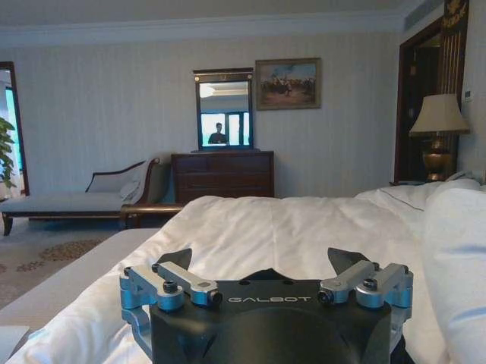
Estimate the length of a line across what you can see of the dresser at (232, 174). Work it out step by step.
True span ≈ 111.6 cm
Edge pixels: (174, 178), (273, 172)
Span in the image = √((273 - 174)² + (178 - 172)²) = 99 px
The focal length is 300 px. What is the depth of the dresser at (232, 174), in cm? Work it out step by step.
Depth = focal length · true span / span in the image = 300 · 111.6 / 99 = 338.2 cm
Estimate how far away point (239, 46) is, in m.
3.638
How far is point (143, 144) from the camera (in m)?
3.848
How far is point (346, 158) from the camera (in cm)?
377.6
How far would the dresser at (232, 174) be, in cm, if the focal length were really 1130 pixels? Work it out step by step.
Depth = focal length · true span / span in the image = 1130 · 111.6 / 99 = 1273.8 cm
